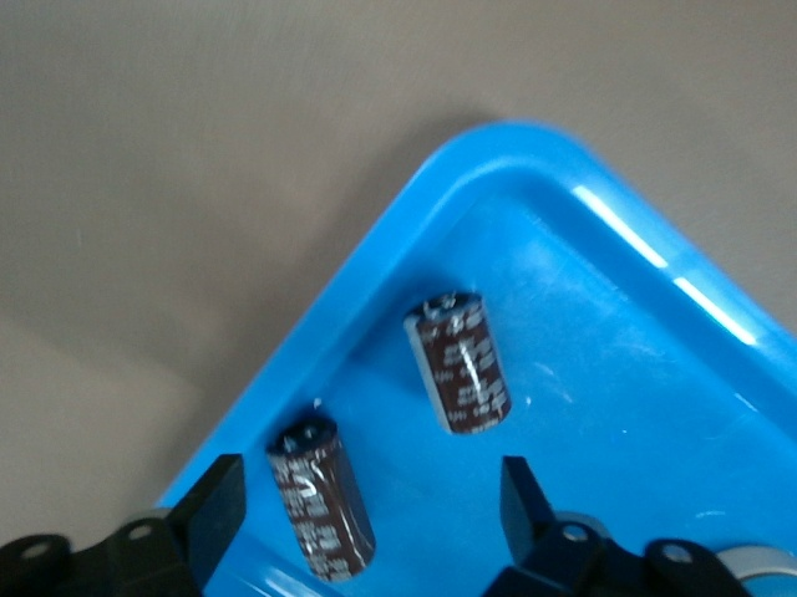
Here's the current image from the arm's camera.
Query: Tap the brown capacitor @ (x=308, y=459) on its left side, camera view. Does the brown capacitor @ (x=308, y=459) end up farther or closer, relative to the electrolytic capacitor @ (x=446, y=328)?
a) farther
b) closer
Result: b
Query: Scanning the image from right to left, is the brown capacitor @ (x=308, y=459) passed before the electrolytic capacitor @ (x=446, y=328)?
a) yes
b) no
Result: b
